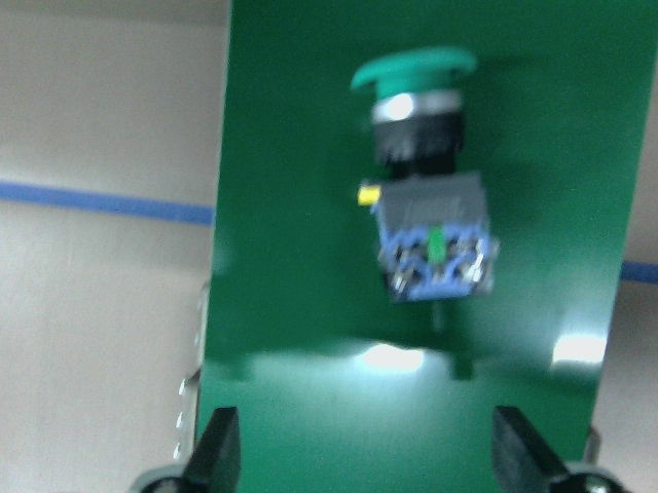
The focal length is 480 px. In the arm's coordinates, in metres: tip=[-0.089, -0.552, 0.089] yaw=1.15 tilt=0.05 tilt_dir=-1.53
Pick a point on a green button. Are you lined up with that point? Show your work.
Green button: pixel (422, 175)
Where the gripper would land: (366, 395)
Error right in the picture ≈ 0.018 m
Error up in the picture ≈ 0.080 m
Picture right, in the arm's axes = (cos(yaw), sin(yaw)) = (cos(1.15), sin(1.15)) = (0.408, 0.913)
Picture up, in the arm's axes = (-sin(yaw), cos(yaw)) = (-0.913, 0.408)
Move = error right × picture right + error up × picture up = 0.018 × (0.408, 0.913) + 0.080 × (-0.913, 0.408) = (-0.066, 0.049) m
Target = tip + move = (-0.089, -0.552) + (-0.066, 0.049) = (-0.155, -0.503) m
Length of the move = √((-0.066)² + 0.049²) = 0.082 m
Lined up (within 0.02 m)? 0.082 ≥ 0.02, so no
